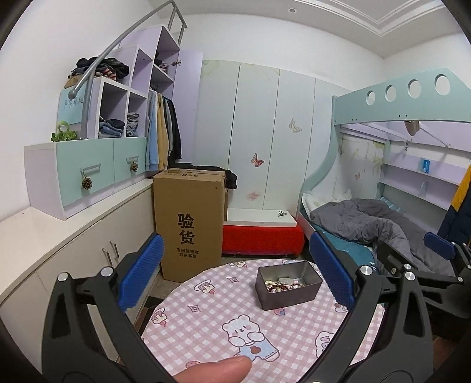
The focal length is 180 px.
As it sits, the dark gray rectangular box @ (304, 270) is 6 centimeters tall.
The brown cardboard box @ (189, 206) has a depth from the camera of 105 centimeters.
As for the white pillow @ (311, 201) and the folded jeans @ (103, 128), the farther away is the white pillow.
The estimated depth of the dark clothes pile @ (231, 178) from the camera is 148 centimeters.
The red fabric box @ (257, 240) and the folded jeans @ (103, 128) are 138 centimeters apart.
